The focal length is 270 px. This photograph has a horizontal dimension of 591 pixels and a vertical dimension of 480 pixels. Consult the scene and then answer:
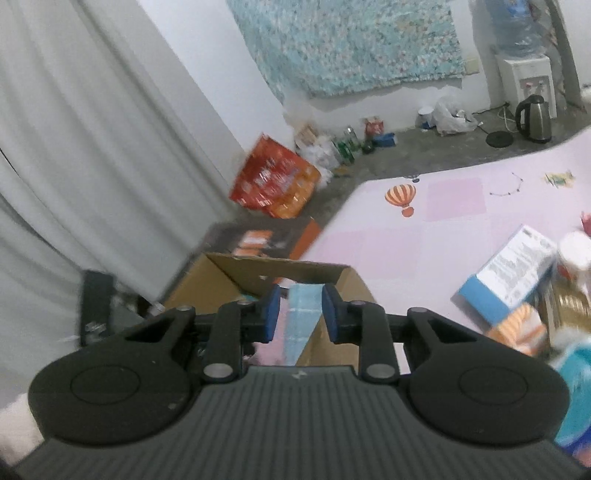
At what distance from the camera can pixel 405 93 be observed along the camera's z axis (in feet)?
4.830

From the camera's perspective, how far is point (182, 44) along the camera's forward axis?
116.8 centimetres

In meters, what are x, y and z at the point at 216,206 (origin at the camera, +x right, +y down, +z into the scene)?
(-0.544, -0.150, 1.695)

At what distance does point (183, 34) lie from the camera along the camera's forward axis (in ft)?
3.818

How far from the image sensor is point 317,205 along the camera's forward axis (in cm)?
154.1

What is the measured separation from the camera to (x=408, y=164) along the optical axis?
1.394 meters

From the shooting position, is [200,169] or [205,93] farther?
[200,169]

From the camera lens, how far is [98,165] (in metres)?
1.108

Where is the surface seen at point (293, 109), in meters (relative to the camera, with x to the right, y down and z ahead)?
(-0.059, -0.838, 1.789)

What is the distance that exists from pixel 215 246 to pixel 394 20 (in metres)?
1.484

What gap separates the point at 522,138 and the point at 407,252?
1219 millimetres

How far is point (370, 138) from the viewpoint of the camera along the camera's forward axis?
1.713 meters

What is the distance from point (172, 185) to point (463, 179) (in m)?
1.456

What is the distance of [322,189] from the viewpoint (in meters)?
1.639

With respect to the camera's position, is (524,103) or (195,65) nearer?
(524,103)

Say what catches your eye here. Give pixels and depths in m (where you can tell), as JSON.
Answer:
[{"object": "blue towel", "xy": [301, 317]}, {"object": "cardboard box", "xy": [207, 291], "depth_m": 0.450}]

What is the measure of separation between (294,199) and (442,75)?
3.814 feet

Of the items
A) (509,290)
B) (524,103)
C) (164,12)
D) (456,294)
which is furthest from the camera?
(164,12)
